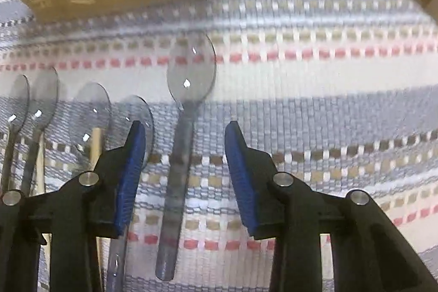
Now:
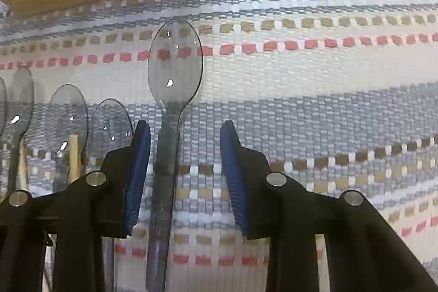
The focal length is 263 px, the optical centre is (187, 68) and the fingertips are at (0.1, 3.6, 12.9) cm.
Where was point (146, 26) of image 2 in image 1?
[165, 35]
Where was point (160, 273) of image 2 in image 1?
[170, 258]
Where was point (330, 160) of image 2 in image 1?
[324, 153]
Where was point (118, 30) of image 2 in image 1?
[140, 38]
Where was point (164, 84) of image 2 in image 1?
[181, 85]
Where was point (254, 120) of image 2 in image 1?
[258, 118]
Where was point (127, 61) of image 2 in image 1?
[147, 65]
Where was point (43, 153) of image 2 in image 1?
[62, 147]
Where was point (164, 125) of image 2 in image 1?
[179, 121]
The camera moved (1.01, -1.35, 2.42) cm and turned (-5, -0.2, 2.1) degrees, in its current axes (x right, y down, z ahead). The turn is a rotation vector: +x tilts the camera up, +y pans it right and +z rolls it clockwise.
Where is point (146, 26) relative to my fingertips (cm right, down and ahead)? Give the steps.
In image 1: (165, 35)
Lens distortion: small
Corrected for the turn = (165, 35) rotated by (5, 0.2, -2.1) degrees = (164, 12)
Parallax in x = 164 - 146 = 18 px
Pixels from centre = 164 - 187 = -23 px
Depth = (focal length * move right - pixels from centre * move ahead) / parallax = (263 * 1.01 - (-23) * 2.42) / 18 = (265.63 - (-55.66)) / 18 = 321.29 / 18 = 17.8 cm
Right of the camera = (x - centre x) * depth / focal length = (146 - 187) * 17.8 / 263 = -2.8 cm
Down from the camera = (y - centre y) * depth / focal length = (26 - 68) * 17.8 / 263 = -2.8 cm
Offset = (right, down, depth) - fingertips = (-2.8, -2.8, 17.8) - (0.1, 3.6, 12.9) = (-2.9, -6.4, 4.9) cm
Is that point where the fingertips would close? no
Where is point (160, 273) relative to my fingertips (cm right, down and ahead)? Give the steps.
In image 1: (170, 258)
Lens distortion: too large to triangulate
Depth: about 12.3 cm
Right of the camera: about -1.6 cm
Down from the camera: about 12.4 cm
Offset = (right, down, depth) - fingertips = (-1.6, 12.4, 12.3) - (0.1, 3.6, 12.9) = (-1.7, 8.8, -0.6) cm
Is that point where the fingertips would close? no
